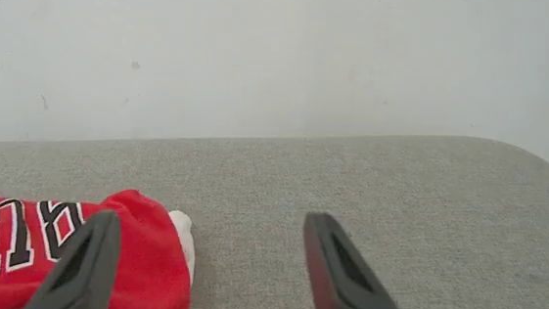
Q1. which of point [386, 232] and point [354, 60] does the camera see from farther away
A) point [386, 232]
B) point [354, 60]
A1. B

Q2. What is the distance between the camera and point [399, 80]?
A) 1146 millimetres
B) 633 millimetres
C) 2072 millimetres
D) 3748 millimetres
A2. B

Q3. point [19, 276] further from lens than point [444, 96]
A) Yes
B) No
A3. B

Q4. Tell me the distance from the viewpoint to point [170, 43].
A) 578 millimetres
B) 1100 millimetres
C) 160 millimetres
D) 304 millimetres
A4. A

